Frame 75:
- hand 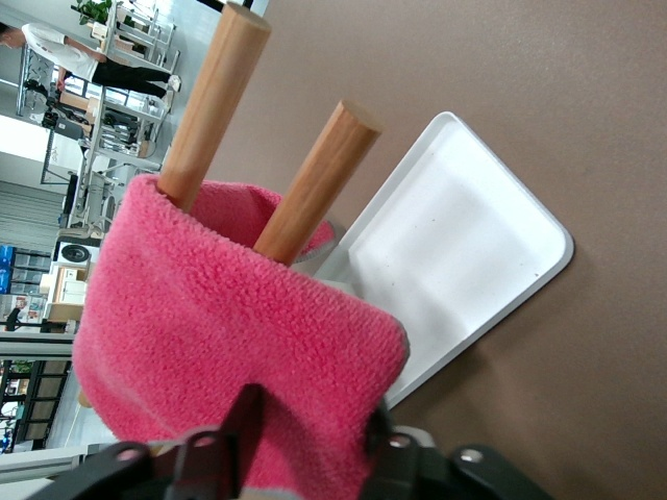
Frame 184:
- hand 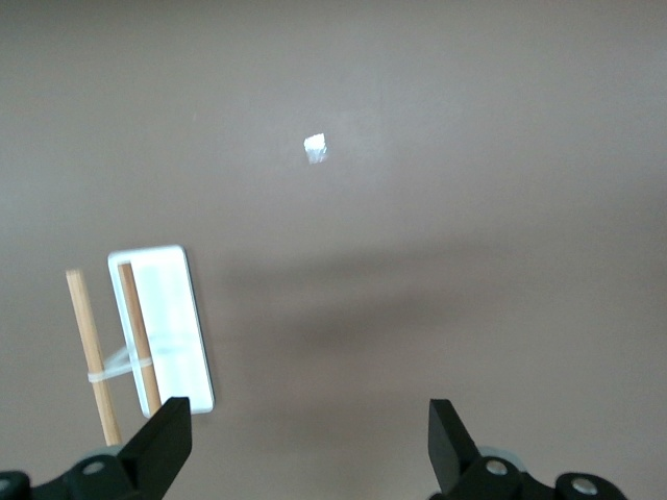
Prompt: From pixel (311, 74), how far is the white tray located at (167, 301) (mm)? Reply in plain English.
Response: It comes to 355 millimeters.

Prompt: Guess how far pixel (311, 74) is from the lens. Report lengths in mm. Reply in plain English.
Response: I'd say 498 millimeters.

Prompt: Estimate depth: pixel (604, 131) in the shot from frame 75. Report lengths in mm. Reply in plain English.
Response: The depth is 147 millimeters.

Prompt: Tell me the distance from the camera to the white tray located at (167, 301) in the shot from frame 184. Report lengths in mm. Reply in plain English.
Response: It's roughly 553 millimeters from the lens.

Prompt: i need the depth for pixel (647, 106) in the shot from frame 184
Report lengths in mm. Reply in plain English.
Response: Roughly 492 millimeters from the viewpoint.

